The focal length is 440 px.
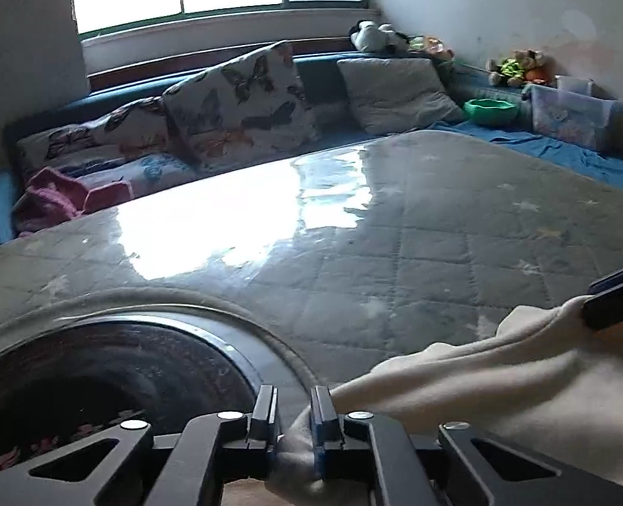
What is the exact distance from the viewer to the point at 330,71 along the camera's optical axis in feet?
6.74

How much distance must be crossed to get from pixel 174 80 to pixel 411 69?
1211 mm

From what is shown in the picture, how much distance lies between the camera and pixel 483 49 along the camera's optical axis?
2278 millimetres

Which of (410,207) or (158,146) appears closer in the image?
(410,207)

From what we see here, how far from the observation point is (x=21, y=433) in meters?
0.19

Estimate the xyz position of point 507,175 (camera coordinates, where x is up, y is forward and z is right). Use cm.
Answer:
(9.5, 48.1, 23.2)

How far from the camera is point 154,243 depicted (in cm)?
37.8

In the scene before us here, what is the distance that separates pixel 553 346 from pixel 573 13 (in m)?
2.30

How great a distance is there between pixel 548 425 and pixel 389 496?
0.12m

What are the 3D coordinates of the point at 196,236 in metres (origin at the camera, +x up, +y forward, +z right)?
(0.016, 0.381, -0.101)

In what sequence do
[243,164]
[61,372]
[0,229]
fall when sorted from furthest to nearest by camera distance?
[243,164], [0,229], [61,372]

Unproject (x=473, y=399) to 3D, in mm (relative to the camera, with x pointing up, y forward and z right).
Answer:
(-58, 165, 67)

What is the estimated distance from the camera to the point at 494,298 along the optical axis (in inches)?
10.66

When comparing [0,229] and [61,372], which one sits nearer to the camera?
[61,372]

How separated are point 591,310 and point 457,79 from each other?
8.084 ft

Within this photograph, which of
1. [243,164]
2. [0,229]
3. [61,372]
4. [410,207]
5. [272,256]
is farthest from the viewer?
[243,164]

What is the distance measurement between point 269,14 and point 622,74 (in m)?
2.06

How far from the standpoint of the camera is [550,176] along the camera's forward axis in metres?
0.48

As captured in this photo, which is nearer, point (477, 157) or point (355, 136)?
point (477, 157)

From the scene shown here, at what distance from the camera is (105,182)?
1.37 meters

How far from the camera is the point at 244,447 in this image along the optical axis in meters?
0.10

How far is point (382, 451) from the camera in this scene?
86 mm

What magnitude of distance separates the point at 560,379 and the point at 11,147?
6.078 ft
